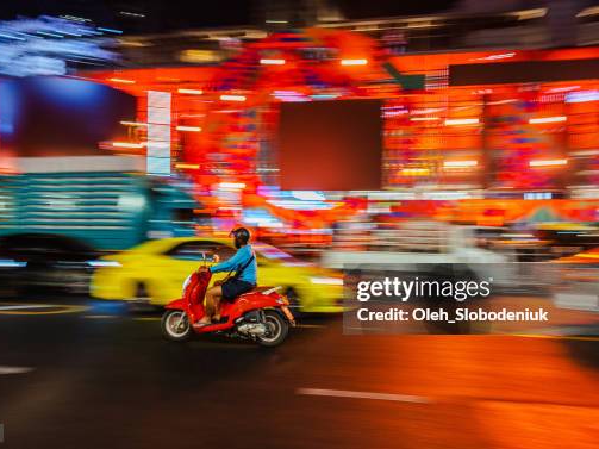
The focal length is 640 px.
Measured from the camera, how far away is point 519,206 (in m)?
13.7

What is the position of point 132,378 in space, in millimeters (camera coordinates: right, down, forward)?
(-1590, 1465, 6082)

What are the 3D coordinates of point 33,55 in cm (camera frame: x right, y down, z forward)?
(-1070, -682, 2557)

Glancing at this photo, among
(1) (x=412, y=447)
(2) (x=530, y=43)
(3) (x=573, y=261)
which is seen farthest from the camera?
(2) (x=530, y=43)

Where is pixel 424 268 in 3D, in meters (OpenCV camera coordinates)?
(2.01, 0.71, 10.40)

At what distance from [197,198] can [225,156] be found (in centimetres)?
101

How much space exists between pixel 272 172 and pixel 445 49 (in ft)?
34.1

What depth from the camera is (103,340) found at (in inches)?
315

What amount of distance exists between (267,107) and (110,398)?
28.1ft

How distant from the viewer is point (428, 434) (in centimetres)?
456

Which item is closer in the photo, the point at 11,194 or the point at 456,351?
the point at 456,351

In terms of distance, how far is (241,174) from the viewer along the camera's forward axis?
41.5ft

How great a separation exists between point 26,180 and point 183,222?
3344mm

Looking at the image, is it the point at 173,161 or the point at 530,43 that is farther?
the point at 530,43

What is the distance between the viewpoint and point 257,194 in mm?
12448

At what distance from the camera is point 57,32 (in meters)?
25.5

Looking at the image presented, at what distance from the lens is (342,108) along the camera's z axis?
12.2 m

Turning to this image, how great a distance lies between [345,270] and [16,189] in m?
6.97

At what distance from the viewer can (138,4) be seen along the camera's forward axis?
24041 millimetres

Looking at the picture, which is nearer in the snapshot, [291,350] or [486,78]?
[291,350]

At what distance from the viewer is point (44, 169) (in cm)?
1262

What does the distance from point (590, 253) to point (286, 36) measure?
715cm

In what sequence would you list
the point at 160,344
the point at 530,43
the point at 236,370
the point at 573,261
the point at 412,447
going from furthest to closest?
the point at 530,43 → the point at 573,261 → the point at 160,344 → the point at 236,370 → the point at 412,447
